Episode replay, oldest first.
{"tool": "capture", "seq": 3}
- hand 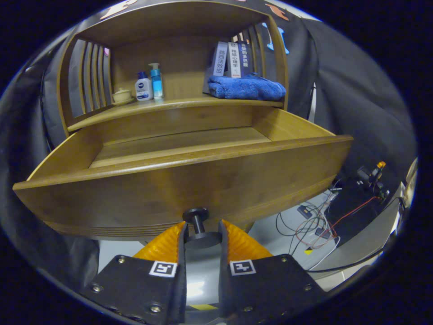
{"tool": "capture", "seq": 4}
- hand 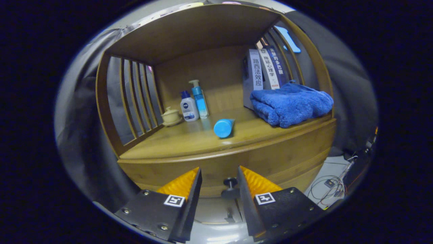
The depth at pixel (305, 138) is 15.5 centimetres.
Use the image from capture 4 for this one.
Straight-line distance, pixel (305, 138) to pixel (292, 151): 3.8 centimetres.
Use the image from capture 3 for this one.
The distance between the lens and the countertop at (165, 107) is 25.7 centimetres.
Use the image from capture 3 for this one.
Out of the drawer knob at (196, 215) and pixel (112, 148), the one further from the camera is pixel (112, 148).
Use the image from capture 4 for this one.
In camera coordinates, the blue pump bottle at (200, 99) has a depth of 42.0 centimetres.
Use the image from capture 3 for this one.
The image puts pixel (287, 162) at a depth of 13.8 centimetres.
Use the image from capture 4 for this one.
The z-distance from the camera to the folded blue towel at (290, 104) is 15.9 centimetres.
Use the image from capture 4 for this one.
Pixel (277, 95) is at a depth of 19.6 centimetres.
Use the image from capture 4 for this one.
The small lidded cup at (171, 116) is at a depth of 41.4 centimetres.
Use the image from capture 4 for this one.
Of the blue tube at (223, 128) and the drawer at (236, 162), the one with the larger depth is the blue tube.
